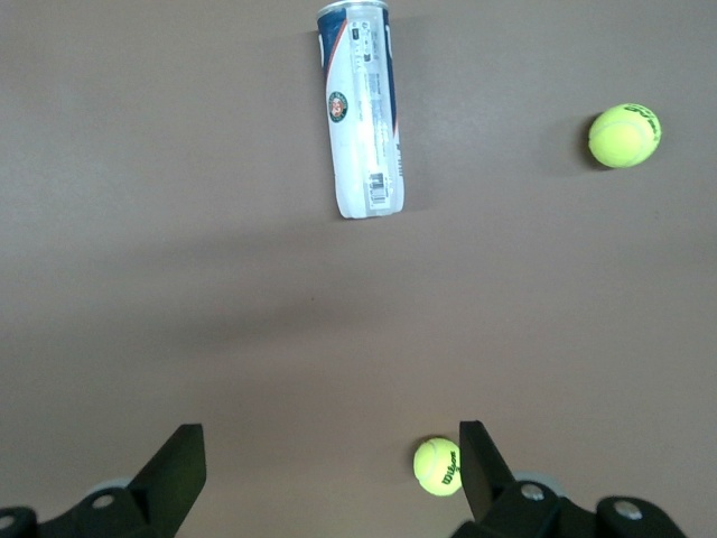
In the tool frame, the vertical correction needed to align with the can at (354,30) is 25.8 cm up.
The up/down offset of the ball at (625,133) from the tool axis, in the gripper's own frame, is 16.8 cm up.
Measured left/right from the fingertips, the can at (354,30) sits 0.7 cm right.
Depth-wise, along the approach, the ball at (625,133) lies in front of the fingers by 30.0 cm.
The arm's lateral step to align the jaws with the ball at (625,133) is 28.8 cm right.
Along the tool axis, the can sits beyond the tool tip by 28.0 cm.
